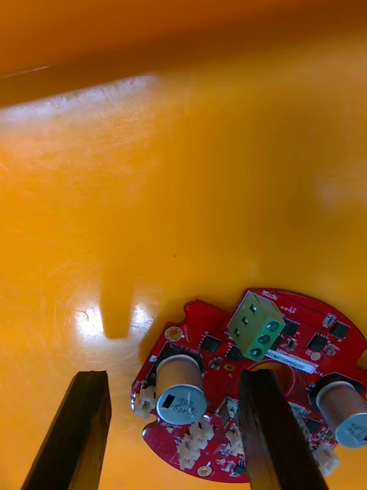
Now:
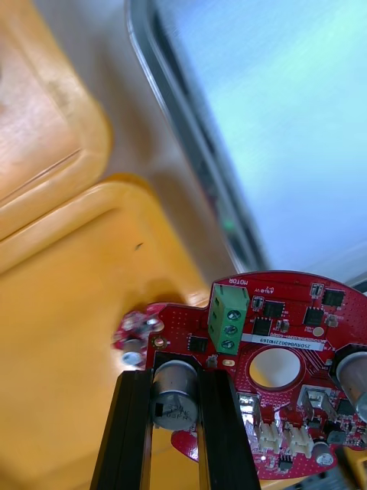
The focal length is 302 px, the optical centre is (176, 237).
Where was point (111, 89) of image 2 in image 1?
out of view
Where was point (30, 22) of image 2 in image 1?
out of view
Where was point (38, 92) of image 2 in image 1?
out of view
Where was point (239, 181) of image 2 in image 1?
out of view
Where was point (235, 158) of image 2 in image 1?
out of view
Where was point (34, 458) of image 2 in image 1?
out of view
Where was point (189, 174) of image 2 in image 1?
out of view
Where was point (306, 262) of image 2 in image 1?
out of view
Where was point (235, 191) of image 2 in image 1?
out of view
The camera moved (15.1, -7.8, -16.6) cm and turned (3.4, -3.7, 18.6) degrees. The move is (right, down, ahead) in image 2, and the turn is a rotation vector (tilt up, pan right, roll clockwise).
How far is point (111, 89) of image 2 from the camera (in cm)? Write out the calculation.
In image 1: out of view, so can't triangulate
Depth ≈ 19.7 cm
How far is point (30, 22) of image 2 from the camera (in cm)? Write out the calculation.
In image 1: out of view, so can't triangulate
Depth ≈ 17.9 cm
